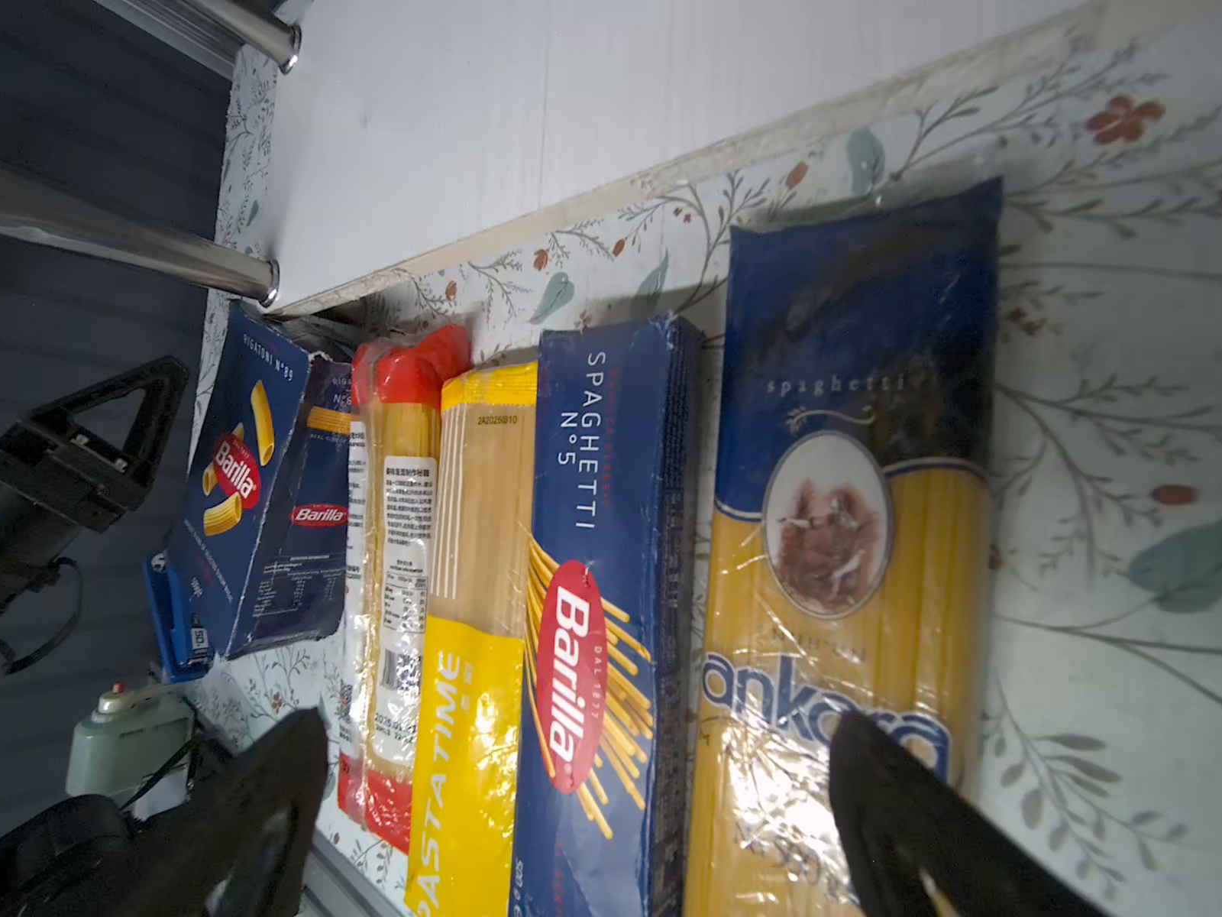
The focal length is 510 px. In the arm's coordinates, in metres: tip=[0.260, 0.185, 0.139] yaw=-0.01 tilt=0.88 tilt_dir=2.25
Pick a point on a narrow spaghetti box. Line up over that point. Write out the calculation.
Narrow spaghetti box: at (601, 746)
Where the gripper would land: (758, 644)
Offset right in the picture ≈ -0.058 m
Offset up in the picture ≈ -0.039 m
Picture right, in the arm's axes = (cos(yaw), sin(yaw)) = (cos(-0.01), sin(-0.01)) = (1.000, -0.010)
Picture up, in the arm's axes = (-sin(yaw), cos(yaw)) = (0.010, 1.000)
Move = offset right · picture right + offset up · picture up = -0.058 · (1.000, -0.010) + (-0.039) · (0.010, 1.000) = (-0.058, -0.038) m
Target = tip + move = (0.260, 0.185) + (-0.058, -0.038) = (0.202, 0.147) m
Length of the move = √((-0.058)² + (-0.038)²) = 0.069 m
Lined up already (within 0.02 m)? 0.069 ≥ 0.02, so no
